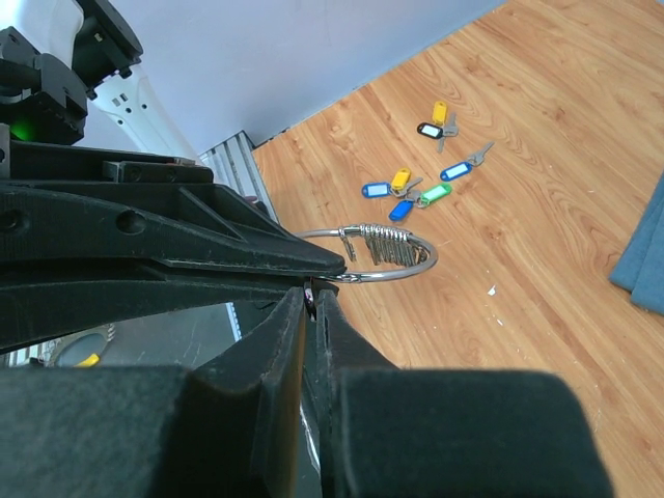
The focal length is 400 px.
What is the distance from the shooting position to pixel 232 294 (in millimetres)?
154

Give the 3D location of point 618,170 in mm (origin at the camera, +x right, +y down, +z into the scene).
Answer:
(387, -101, 533)

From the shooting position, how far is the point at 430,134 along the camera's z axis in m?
0.669

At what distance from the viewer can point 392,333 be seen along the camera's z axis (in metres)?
0.537

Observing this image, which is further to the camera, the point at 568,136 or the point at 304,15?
the point at 304,15

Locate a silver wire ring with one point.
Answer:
(391,276)

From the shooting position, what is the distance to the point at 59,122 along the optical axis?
23.1 centimetres

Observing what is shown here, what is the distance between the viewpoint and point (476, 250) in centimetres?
55.1

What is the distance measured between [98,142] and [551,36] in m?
0.834

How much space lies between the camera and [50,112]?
0.739 ft

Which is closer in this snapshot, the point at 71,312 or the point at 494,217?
the point at 71,312

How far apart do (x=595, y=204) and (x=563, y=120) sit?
0.153 metres

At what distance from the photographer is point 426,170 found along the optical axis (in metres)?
0.641

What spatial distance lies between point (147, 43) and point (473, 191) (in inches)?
22.44

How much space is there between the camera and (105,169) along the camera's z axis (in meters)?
0.166

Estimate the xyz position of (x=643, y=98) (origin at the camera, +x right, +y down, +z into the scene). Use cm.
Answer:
(45.0, -21.2, 57.0)

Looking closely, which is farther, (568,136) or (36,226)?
(568,136)

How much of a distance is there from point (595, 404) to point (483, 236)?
235mm
